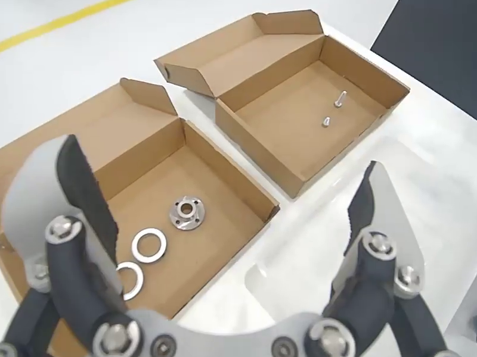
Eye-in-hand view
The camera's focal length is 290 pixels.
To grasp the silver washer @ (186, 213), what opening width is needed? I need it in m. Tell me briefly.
Probably around 0.056 m.

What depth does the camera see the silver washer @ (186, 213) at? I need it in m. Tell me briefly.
0.457 m.

